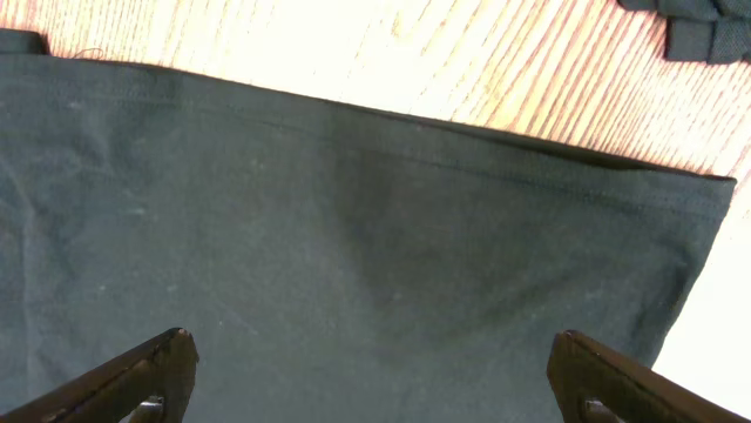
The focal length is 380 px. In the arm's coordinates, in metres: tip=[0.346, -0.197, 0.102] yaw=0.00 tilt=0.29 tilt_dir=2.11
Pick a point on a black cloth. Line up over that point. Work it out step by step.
Black cloth: pixel (373, 248)
Going straight down, the gripper lands at: (404, 239)
Gap right in the picture: about -0.017 m
Gap up in the picture: about -0.006 m
Picture right, in the arm's axes = (cos(yaw), sin(yaw)) = (cos(0.00), sin(0.00)) = (1.000, 0.000)
Picture up, in the arm's axes = (-sin(yaw), cos(yaw)) = (0.000, 1.000)
Move = gap right * picture right + gap up * picture up = -0.017 * (1.000, 0.000) + (-0.006) * (0.000, 1.000) = (-0.017, -0.006) m
Target = tip + move = (0.346, -0.197) + (-0.017, -0.006) = (0.329, -0.203) m
Distance to move = sqrt((-0.017)^2 + (-0.006)^2) = 0.018 m
Lined up already (within 0.02 m)? 0.018 < 0.02, so yes
